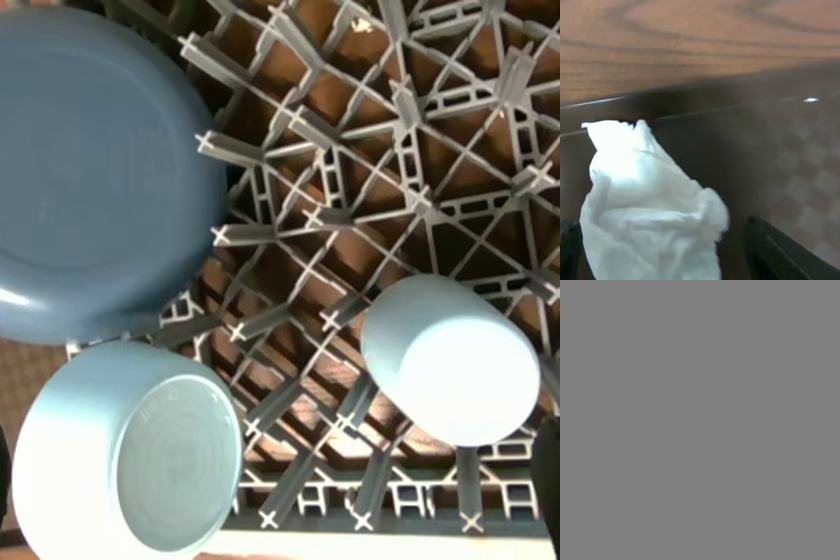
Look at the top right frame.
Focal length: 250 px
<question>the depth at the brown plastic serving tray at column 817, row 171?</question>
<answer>Maybe 16.0 cm.</answer>
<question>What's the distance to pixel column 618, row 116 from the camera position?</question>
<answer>It's 15.4 cm away.</answer>
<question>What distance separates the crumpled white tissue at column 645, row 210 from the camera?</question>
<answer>The crumpled white tissue at column 645, row 210 sits about 11.4 cm away.</answer>
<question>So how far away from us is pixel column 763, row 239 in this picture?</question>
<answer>It's about 8.1 cm away.</answer>
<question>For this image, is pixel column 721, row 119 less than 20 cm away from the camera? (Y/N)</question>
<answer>Y</answer>
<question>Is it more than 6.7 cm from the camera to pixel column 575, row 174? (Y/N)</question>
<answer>Y</answer>
